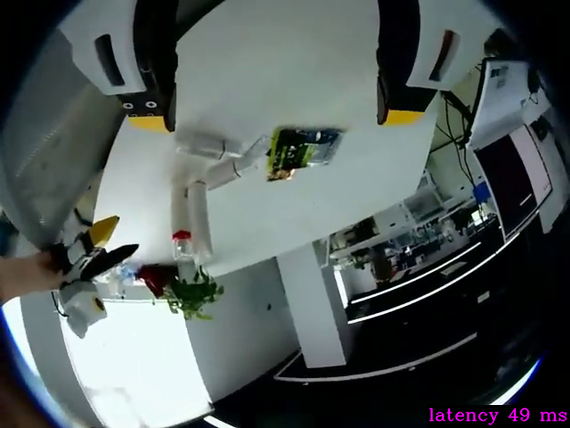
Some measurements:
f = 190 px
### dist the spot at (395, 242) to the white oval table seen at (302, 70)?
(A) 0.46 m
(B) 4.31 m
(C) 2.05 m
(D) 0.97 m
B

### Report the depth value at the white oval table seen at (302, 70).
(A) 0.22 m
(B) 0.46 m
A

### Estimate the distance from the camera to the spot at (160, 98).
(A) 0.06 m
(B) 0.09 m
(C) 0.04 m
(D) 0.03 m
A

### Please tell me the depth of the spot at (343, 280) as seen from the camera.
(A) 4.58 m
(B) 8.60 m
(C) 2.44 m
A

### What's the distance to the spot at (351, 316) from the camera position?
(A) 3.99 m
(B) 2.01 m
A

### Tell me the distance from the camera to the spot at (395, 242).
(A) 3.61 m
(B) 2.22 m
A

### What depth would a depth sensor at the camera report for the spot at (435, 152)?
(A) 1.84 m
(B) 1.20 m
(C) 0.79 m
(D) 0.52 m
A

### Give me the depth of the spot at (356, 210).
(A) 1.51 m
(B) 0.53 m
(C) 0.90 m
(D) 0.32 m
C

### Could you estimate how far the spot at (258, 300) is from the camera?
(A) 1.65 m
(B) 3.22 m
B

